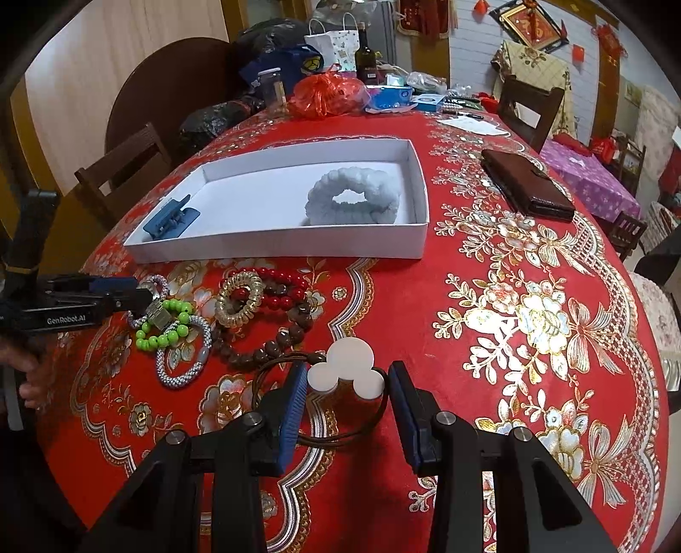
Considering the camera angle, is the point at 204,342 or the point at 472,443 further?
the point at 204,342

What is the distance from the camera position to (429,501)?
3.84 inches

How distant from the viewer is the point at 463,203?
0.801 feet

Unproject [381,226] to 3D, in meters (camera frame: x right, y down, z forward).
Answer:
(0.027, -0.052, 0.175)

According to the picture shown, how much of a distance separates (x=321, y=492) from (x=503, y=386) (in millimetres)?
118

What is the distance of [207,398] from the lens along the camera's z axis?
0.15 m

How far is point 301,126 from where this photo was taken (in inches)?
20.51

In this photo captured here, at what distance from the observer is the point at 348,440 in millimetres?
124

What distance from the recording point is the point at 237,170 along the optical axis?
0.36 metres

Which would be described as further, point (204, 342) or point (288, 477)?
point (204, 342)

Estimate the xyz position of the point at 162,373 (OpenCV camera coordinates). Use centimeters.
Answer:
(-13.2, 5.2, 15.5)

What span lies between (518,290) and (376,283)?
0.11m

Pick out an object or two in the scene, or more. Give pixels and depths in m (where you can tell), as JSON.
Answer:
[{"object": "red bead bracelet", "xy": [281, 293]}, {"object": "brown wallet", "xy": [527, 185], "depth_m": 0.234}, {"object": "gold coil tie", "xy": [239, 303]}, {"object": "green bead bracelet", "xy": [164, 329]}, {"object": "bottle", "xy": [364, 53]}]

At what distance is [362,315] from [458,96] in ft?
3.44

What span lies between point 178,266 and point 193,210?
0.10 m

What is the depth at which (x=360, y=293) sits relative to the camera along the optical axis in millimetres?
184

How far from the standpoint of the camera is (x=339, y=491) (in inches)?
4.24
